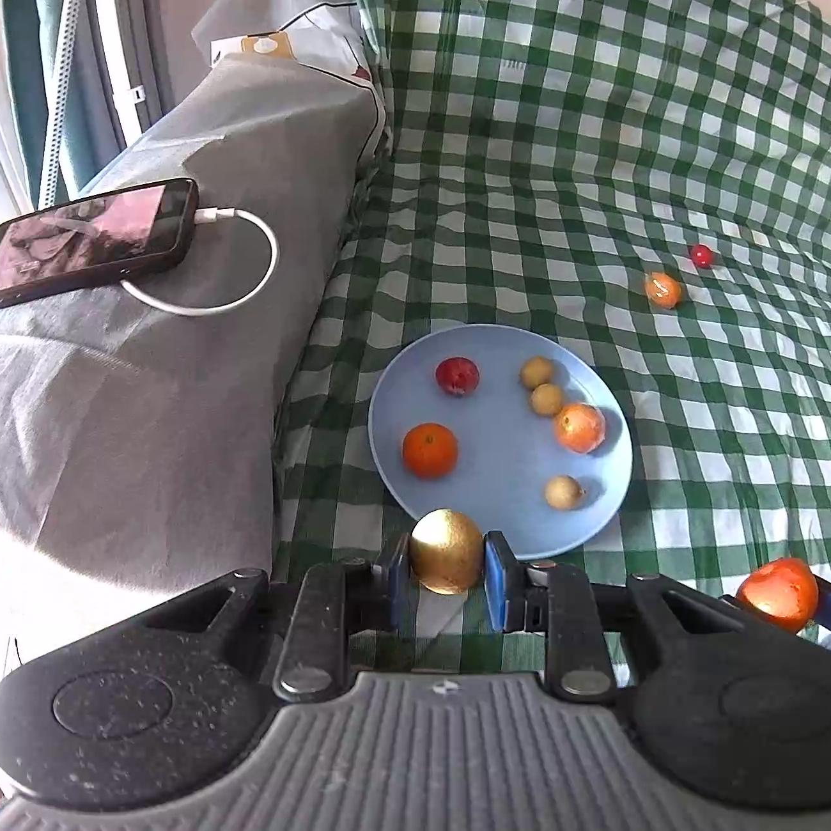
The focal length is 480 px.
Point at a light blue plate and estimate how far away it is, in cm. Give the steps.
Pixel: (510, 454)
Edge pixels: (375, 388), (628, 485)
Size in the image = √((628 − 375)² + (485 − 388)²) = 271 px
True size ≈ 19.3 cm
Distance = focal length × true size / size in the image = 480 × 19.3 / 271 = 34.2 cm
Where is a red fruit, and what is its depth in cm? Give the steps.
Pixel: (456, 376)
Edge pixels: (435, 376), (479, 376)
Size in the image = 479 − 435 = 44 px
True size ≈ 3.2 cm
Distance = focal length × true size / size in the image = 480 × 3.2 / 44 = 34.9 cm
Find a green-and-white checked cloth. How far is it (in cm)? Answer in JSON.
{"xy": [570, 142], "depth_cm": 54.2}
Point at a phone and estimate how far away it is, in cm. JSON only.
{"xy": [123, 234], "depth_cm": 19.2}
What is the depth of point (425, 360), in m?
0.36
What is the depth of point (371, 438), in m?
0.30
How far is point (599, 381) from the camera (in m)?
0.36
